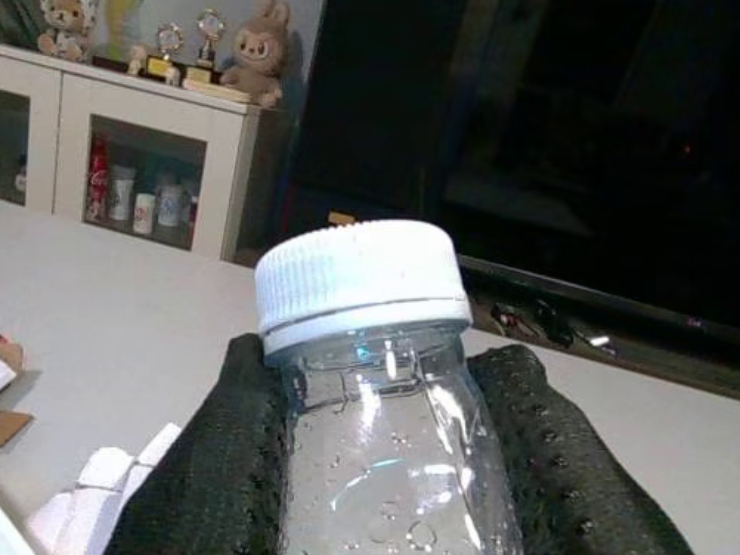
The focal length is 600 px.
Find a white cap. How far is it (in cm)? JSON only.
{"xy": [350, 278], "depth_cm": 8.1}
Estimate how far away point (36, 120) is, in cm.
107.9
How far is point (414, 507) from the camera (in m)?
0.078
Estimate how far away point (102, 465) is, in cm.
30.0
